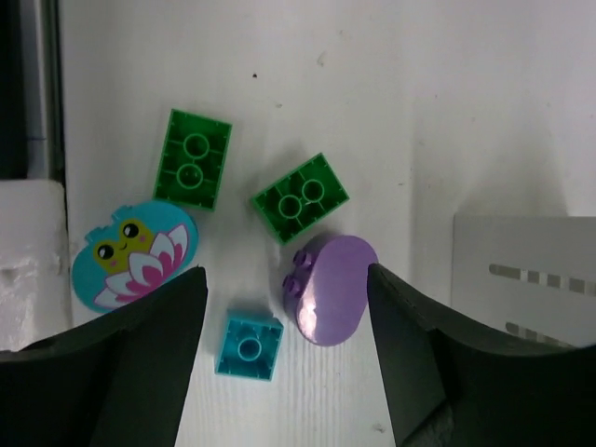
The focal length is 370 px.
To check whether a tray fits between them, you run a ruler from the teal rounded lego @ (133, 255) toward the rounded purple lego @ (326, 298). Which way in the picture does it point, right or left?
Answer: right
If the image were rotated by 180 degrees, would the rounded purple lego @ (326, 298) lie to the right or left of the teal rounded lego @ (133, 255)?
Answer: left
